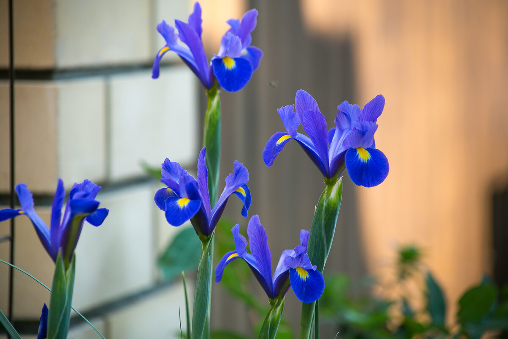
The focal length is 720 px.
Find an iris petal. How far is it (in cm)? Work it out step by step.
Position in the image: (366, 166)
Endpoints: (345, 156), (387, 175)
Span in pixels = sqrt((387 - 345)^2 + (175 - 156)^2) = 46 px
True span: about 3.3 cm
Distance = focal length * true span / span in pixels = 720 * 3.3 / 46 = 51.7 cm
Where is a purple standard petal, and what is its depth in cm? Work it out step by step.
Position in the image: (261, 251)
Endpoints: (253, 215), (271, 297)
Span in pixels = sqrt((271 - 253)^2 + (297 - 215)^2) = 84 px
True span: about 6.5 cm
Distance = focal length * true span / span in pixels = 720 * 6.5 / 84 = 55.7 cm
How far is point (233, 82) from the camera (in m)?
0.592
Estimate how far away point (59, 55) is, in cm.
79.2
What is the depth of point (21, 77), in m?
0.797
